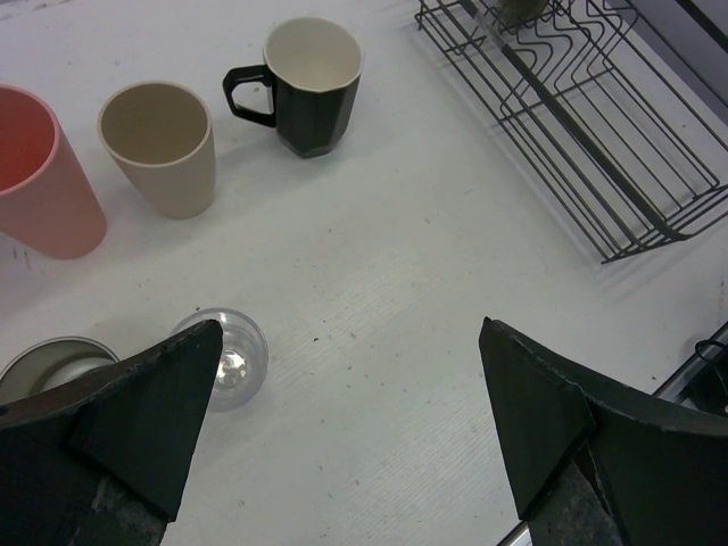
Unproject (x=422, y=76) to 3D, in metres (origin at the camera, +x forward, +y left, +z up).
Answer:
(0.524, -0.061, 0.237)

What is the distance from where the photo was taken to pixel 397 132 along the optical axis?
0.489m

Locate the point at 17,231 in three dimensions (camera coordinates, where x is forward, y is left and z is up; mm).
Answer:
(309, 249, 32)

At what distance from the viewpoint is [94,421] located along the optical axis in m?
0.084

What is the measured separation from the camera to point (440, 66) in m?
0.535

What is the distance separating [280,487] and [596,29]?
2.277ft

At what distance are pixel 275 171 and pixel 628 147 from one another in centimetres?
42.8

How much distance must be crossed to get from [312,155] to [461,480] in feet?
1.088

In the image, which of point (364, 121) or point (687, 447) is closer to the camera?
point (687, 447)

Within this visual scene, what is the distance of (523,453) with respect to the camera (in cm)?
11.2

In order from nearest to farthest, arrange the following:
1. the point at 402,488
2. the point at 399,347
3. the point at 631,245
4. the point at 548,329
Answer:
the point at 402,488, the point at 399,347, the point at 548,329, the point at 631,245

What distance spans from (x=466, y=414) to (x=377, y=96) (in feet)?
1.159

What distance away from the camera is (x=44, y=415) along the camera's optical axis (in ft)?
0.239

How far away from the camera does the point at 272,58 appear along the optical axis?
360 mm

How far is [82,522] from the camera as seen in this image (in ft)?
0.268

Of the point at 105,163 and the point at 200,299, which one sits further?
the point at 105,163

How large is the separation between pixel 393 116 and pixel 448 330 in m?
0.247

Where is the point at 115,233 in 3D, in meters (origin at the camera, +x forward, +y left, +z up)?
(0.394, 0.229, 0.038)

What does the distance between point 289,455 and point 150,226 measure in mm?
237

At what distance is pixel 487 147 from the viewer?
0.504 meters

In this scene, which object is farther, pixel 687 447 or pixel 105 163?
pixel 105 163

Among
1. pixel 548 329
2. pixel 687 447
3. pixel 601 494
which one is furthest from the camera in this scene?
pixel 548 329

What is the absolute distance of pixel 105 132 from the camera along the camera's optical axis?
0.315 m
